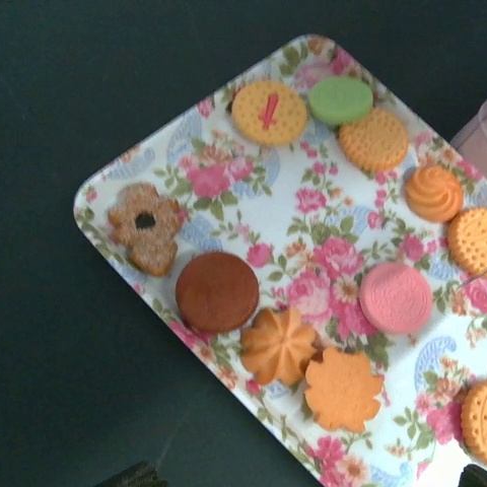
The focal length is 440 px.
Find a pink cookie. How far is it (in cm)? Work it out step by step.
Position in the image: (396, 299)
Edge pixels: (359, 298), (431, 298)
Span in pixels = 431 - 359 = 72 px
Actual span ≈ 4.5 cm
Distance from the camera = focal length × actual span / span in pixels = 440 × 4.5 / 72 = 27.5 cm
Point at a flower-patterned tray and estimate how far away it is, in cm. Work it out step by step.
Position in the image: (282, 205)
Edge pixels: (183, 113), (464, 387)
Span in pixels = √((464 - 183)² + (387 - 113)²) = 392 px
Actual span ≈ 23.7 cm
Distance from the camera = focal length × actual span / span in pixels = 440 × 23.7 / 392 = 26.6 cm
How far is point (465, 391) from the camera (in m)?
0.261
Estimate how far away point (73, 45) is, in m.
0.289
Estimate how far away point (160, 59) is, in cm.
29.8
